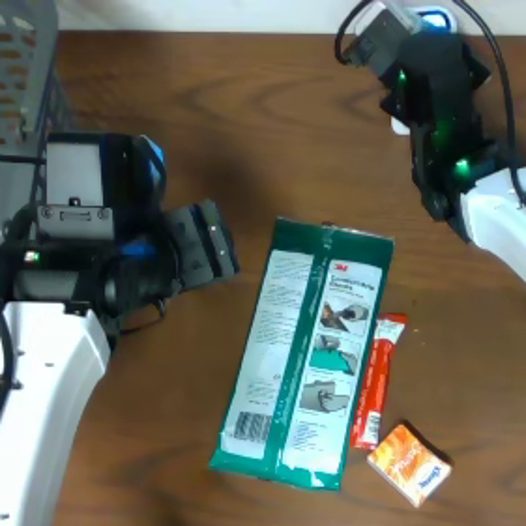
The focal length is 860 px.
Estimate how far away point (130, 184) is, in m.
0.60
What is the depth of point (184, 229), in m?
0.69
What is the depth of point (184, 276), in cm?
70.1
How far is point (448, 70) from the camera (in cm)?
71.7
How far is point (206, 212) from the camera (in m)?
0.72
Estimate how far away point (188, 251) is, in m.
0.70
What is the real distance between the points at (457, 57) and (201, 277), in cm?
28.6
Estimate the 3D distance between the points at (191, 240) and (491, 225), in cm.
24.5
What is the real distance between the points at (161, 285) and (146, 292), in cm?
2.4
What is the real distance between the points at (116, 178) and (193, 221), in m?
0.10
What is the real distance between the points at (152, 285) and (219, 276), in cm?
7.5
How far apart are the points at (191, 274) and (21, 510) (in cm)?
29.9
